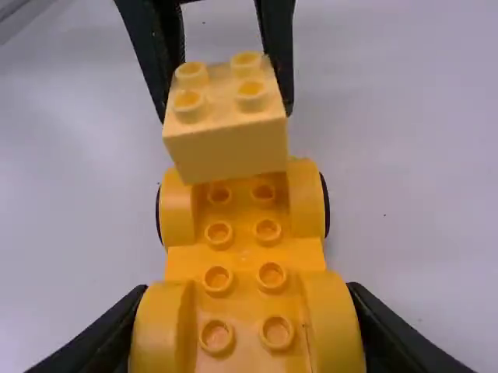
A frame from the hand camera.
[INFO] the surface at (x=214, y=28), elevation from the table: 0.0 inches
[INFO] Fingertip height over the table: 0.6 inches
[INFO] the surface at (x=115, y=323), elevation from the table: 1.7 inches
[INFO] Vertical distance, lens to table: 4.3 inches
